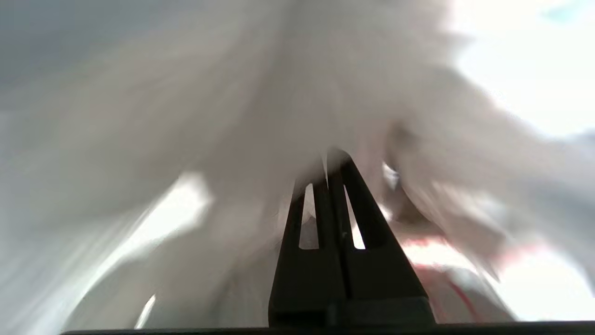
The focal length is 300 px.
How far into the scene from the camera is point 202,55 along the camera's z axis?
14.6 cm

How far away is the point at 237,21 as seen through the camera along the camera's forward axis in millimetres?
147
